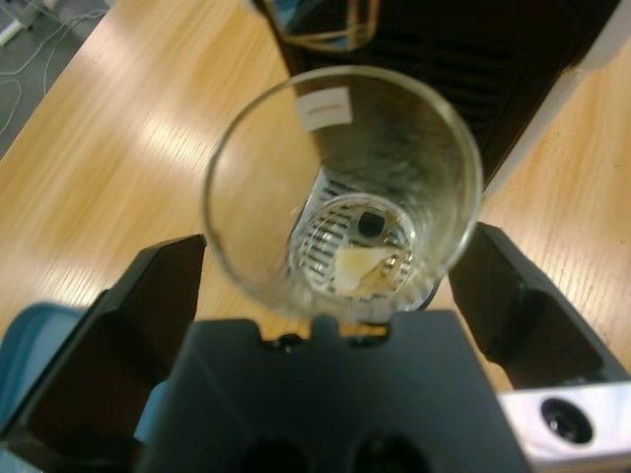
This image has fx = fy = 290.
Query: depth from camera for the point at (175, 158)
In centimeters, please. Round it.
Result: 23 centimeters
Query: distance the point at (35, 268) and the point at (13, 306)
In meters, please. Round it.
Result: 0.03 meters
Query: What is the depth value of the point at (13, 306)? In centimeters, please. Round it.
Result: 22 centimeters
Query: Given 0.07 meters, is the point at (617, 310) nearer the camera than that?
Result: nope
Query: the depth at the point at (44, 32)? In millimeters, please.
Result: 1704 millimeters
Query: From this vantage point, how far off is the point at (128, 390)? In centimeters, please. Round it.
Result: 7 centimeters
